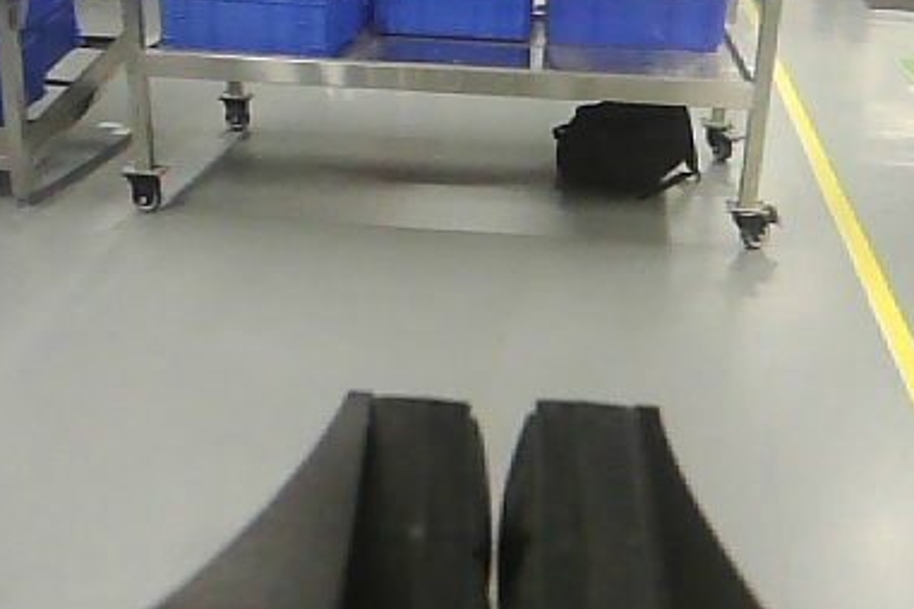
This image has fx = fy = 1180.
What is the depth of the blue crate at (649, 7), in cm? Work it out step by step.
Real size ≈ 44.0 cm
Opposite edges: (548, 2), (725, 11)
Apparent size = √((725 − 548)² + (11 − 2)²) = 177 px
Depth = focal length × real size / apparent size = 1180 × 44.0 / 177 = 293.3 cm
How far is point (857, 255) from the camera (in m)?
2.64
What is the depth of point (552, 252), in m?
2.60
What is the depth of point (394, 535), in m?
0.09
